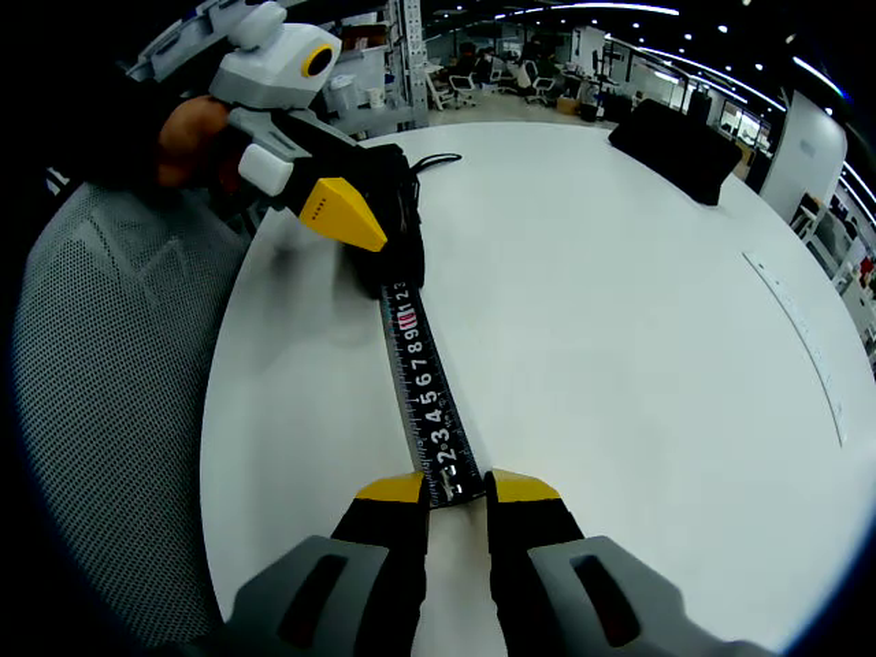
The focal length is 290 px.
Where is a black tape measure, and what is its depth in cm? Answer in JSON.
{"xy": [430, 416], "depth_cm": 13.0}
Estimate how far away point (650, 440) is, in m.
0.125
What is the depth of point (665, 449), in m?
0.121
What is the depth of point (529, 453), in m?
0.130
